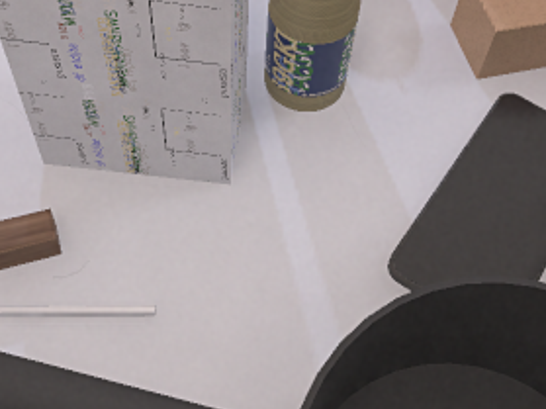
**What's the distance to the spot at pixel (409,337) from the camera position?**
36.2 centimeters

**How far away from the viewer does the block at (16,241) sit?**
40.8 centimeters

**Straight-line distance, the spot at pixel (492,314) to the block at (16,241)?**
22.8 centimeters

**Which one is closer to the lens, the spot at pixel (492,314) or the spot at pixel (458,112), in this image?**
The spot at pixel (492,314)

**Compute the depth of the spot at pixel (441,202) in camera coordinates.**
44.2 centimeters

